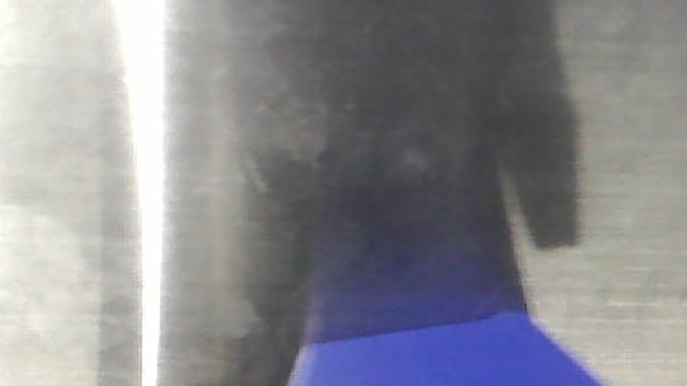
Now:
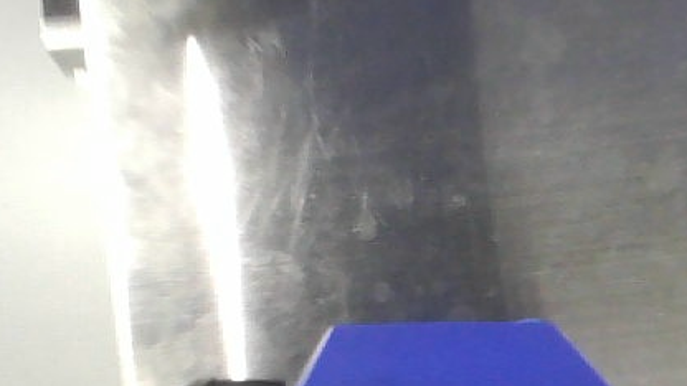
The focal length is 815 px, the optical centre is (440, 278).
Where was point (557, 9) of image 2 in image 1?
out of view
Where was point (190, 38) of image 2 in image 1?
out of view
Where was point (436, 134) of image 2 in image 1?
[390, 19]
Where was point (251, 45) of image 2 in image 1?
out of view
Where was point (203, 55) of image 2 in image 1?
out of view
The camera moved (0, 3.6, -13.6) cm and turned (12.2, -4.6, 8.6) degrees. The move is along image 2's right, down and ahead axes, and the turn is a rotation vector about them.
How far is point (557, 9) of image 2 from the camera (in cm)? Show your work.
Match in image 1: out of view, so can't triangulate
Estimated depth ~ 28.1 cm
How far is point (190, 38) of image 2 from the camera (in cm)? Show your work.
Match in image 1: out of view, so can't triangulate
Estimated depth ~ 27.2 cm
